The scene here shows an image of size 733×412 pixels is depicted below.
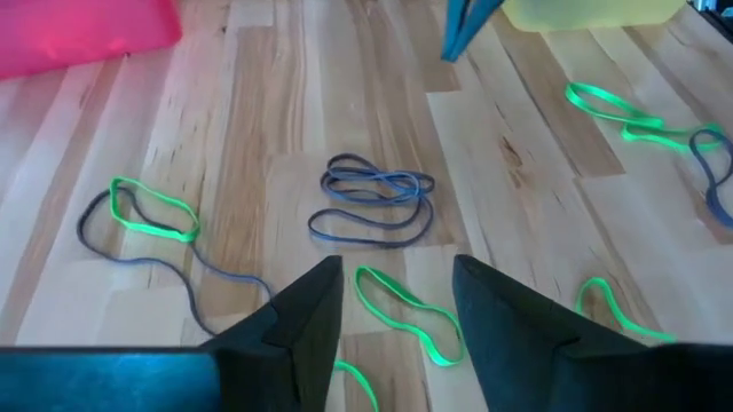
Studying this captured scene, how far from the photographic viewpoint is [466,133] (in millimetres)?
291

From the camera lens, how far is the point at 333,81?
322 mm

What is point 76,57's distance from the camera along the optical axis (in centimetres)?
32.3

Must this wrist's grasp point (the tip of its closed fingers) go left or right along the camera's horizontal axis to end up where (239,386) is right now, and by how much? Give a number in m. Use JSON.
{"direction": "left", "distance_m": 0.024}

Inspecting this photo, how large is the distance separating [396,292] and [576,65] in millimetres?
280

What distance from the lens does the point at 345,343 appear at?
204 mm

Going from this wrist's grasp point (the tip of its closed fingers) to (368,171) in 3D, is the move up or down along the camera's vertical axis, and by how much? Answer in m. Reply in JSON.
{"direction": "up", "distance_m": 0.046}

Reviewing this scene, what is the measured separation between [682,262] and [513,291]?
0.228 m

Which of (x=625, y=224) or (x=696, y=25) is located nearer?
(x=625, y=224)

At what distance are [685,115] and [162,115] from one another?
43.1 centimetres

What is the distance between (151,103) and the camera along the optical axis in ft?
0.998

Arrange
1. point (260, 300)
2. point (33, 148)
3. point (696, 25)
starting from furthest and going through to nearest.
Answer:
point (696, 25), point (33, 148), point (260, 300)

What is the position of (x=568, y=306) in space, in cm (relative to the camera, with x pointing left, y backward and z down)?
(-11.8, -21.7, 5.7)

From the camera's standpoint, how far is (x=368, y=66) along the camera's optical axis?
334mm

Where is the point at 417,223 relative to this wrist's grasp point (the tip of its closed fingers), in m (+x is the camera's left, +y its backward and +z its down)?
(-0.022, -0.137, -0.009)

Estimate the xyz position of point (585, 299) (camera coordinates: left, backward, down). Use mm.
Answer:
(-129, -220, 54)

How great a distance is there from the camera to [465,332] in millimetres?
95

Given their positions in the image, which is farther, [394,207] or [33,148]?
[33,148]

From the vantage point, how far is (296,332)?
0.062 m

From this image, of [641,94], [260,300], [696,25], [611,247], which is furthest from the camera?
[696,25]

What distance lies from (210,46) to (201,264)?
0.746ft

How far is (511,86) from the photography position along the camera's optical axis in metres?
0.323

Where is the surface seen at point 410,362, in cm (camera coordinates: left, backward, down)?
(-2.2, -20.0, 8.3)

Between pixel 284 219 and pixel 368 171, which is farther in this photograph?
pixel 368 171

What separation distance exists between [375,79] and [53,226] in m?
0.261

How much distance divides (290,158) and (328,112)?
0.180 ft

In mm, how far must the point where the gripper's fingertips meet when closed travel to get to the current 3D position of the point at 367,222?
138
